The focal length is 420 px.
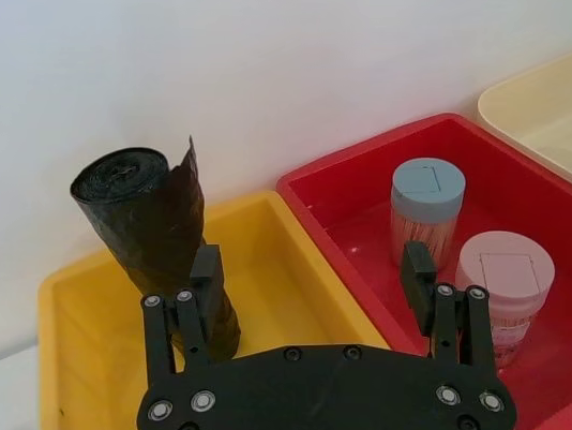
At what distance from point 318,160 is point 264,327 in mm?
144

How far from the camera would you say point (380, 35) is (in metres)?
0.32

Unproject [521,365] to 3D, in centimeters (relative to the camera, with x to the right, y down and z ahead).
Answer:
(15.8, 10.1, 27.6)

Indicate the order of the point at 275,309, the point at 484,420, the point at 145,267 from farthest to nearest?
the point at 275,309, the point at 145,267, the point at 484,420

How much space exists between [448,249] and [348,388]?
0.25m

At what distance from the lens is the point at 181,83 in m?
0.27

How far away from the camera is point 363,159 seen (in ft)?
1.18

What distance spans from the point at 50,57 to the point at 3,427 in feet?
0.82

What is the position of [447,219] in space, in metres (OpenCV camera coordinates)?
(0.114, 0.003, 0.295)

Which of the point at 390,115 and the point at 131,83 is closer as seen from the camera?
the point at 131,83

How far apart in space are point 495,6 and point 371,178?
0.594 feet

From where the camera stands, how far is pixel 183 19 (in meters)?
0.24

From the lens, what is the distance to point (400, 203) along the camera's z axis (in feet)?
0.99

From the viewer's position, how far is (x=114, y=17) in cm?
22.8

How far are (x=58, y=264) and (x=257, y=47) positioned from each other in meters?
0.21

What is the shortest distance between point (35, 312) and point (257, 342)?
0.558ft

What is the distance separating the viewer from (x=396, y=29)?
1.053ft

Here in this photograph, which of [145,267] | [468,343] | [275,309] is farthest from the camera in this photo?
[275,309]

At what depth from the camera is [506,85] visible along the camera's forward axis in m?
0.40

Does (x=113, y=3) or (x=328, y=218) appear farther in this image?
(x=328, y=218)

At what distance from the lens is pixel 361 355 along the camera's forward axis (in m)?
0.11

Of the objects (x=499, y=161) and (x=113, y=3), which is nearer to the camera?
(x=113, y=3)

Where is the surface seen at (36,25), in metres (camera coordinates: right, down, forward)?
(-0.125, -0.095, 0.213)
